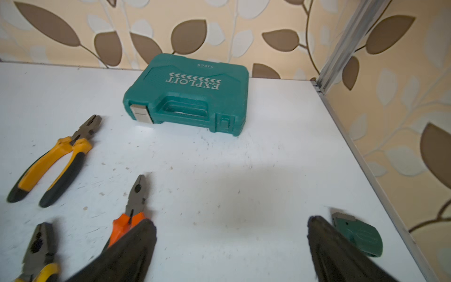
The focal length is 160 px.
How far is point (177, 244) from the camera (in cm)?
22.2
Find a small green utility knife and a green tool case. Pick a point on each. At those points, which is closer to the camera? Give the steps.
Small green utility knife: pixel (358, 236), depth ≈ 23.3 cm
Green tool case: pixel (188, 95), depth ≈ 33.2 cm
Comparison: 23.3 < 33.2
Answer: small green utility knife
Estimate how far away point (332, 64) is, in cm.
48.3
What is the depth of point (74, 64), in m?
0.459
